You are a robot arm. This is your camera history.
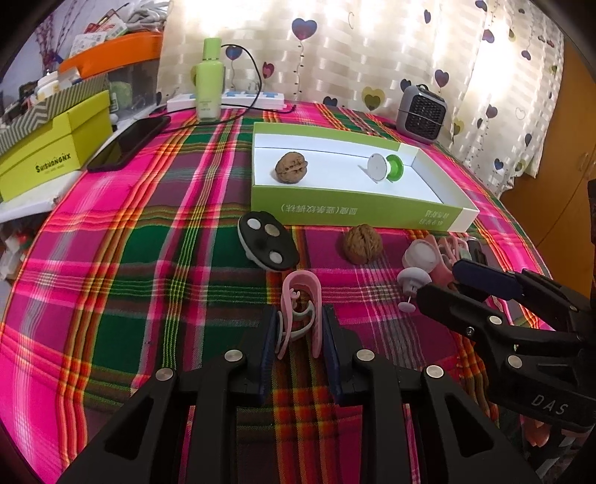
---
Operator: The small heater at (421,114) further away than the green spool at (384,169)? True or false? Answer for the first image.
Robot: true
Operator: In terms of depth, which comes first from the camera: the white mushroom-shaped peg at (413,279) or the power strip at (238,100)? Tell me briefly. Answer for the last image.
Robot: The white mushroom-shaped peg is closer.
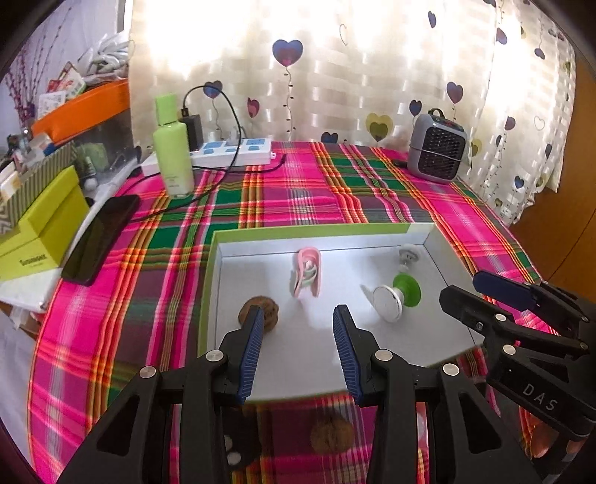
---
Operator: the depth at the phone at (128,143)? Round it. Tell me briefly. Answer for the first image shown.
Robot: That's 23 cm.
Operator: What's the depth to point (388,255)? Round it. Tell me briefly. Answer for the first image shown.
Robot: About 17 cm.
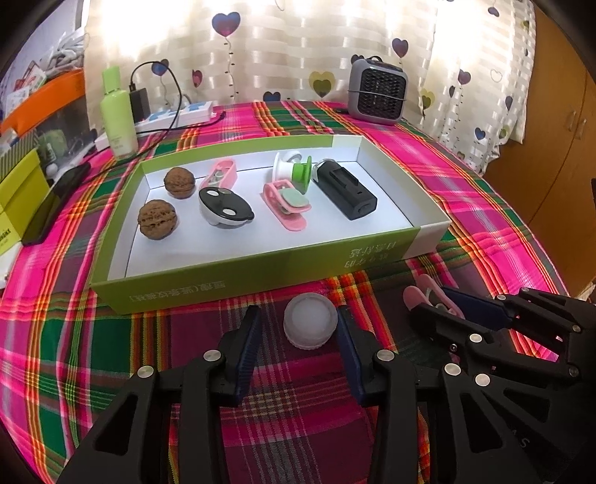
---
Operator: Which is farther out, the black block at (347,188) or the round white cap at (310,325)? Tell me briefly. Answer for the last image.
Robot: My answer is the black block.
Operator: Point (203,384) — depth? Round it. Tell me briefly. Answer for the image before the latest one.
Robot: 6 cm from the camera.
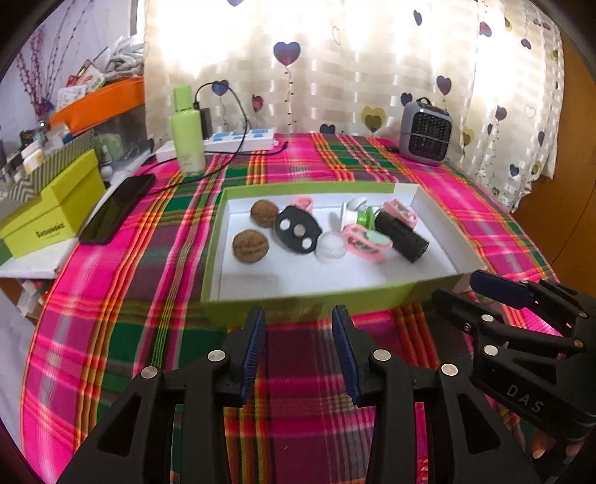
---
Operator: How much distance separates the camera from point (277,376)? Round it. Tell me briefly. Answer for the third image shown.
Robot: I'd say 11 cm.
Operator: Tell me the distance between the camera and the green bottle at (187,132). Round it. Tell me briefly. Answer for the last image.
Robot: Its depth is about 28 cm.
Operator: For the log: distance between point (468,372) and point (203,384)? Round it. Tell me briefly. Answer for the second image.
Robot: ~21 cm
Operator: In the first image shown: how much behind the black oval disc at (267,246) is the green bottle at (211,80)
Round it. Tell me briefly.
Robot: Around 13 cm, I think.
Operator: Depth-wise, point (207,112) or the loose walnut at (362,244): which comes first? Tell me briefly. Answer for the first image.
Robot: Going with the loose walnut at (362,244).
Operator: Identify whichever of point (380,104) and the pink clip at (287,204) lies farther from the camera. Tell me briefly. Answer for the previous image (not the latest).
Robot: Point (380,104), I'd say.
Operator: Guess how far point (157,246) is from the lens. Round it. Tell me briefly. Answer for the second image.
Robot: Depth: 23 cm.
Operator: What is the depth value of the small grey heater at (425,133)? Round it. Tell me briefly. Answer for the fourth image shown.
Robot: That's 37 cm.
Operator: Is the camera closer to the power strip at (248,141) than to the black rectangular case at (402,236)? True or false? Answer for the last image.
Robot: false
